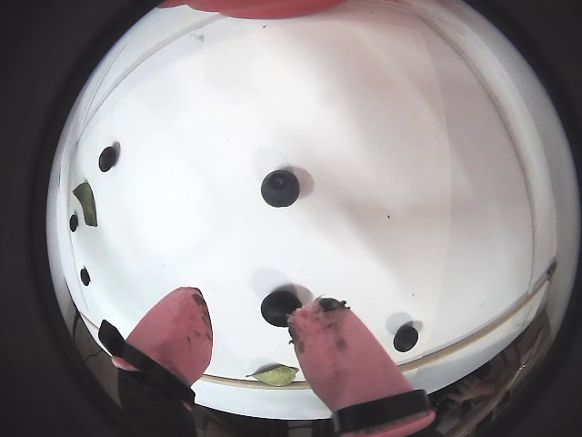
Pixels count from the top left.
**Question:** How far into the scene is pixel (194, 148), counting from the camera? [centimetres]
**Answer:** 13.9 centimetres

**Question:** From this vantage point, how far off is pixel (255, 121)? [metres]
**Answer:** 0.137 metres

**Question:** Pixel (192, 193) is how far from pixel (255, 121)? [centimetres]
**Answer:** 4.2 centimetres

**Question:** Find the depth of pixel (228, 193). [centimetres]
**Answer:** 14.1 centimetres

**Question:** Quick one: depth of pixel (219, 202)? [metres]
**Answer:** 0.141 metres

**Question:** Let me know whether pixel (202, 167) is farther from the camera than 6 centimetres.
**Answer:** yes

